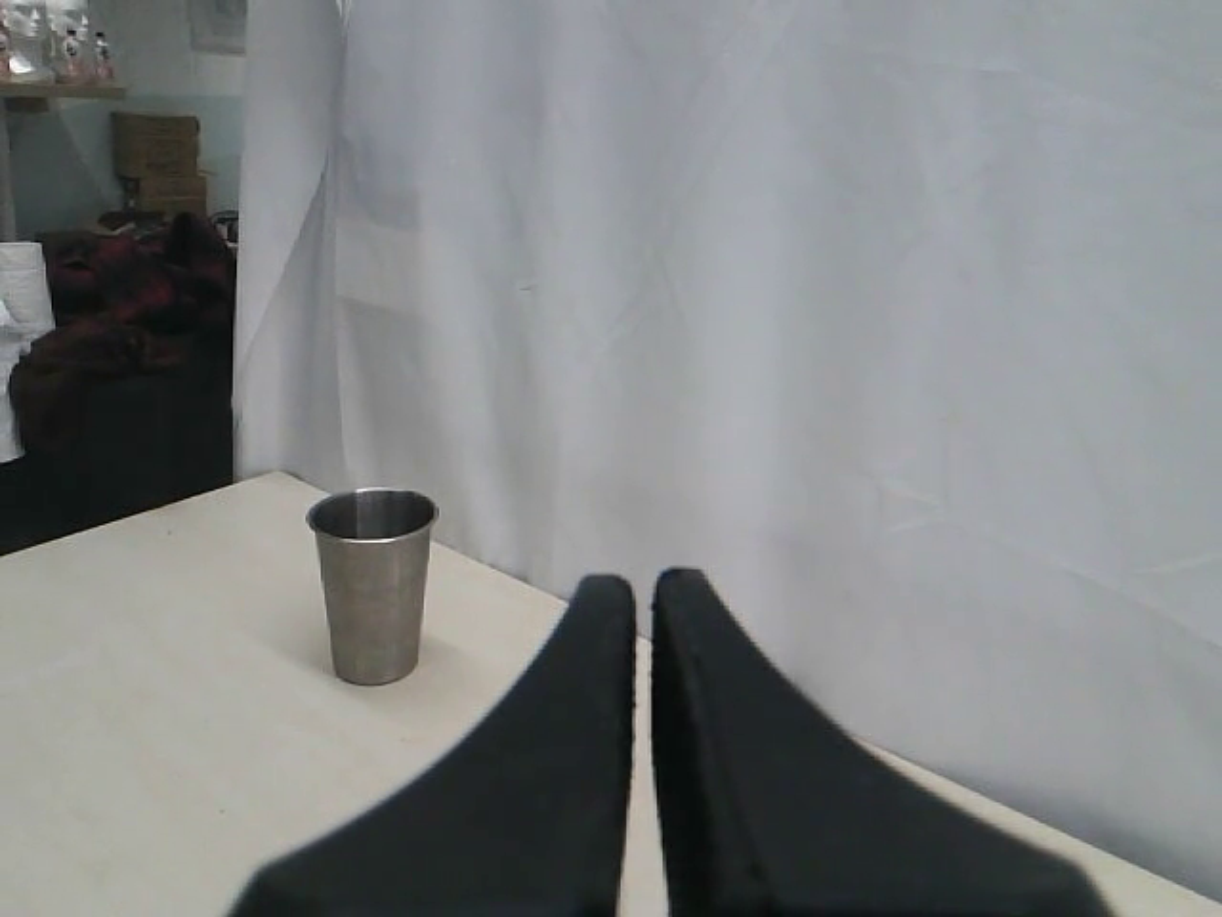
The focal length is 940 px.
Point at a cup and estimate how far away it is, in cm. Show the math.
Pixel: (371, 533)
Edge pixels: (372, 490), (372, 684)
Apparent size = 684 − 490 = 194 px
True size ≈ 14.1 cm
Distance = focal length × true size ÷ apparent size = 940 × 14.1 ÷ 194 = 68.3 cm
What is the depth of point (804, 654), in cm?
68.9
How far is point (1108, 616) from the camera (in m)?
0.568
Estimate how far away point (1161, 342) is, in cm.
51.9
